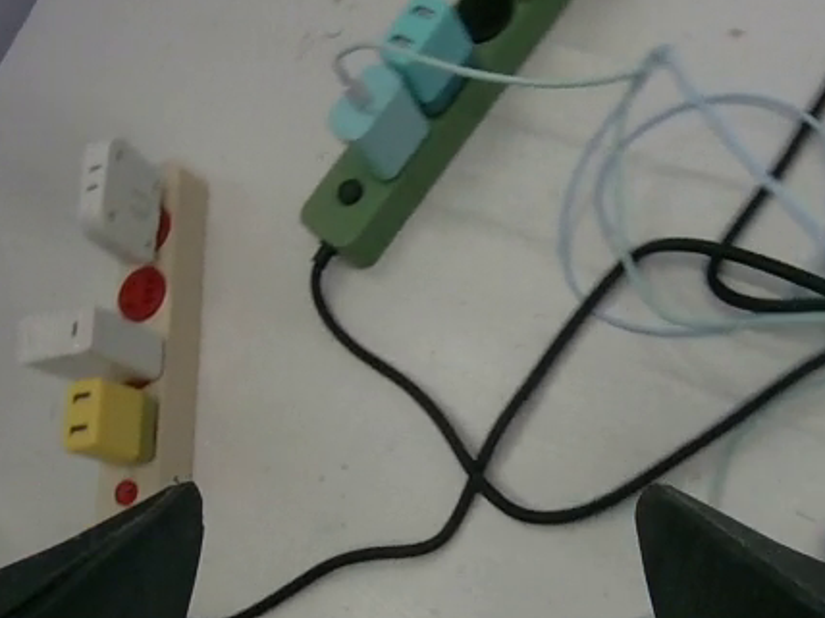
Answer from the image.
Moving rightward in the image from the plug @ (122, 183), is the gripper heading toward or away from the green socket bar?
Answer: Toward.
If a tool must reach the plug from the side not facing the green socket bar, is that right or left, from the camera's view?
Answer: Left.
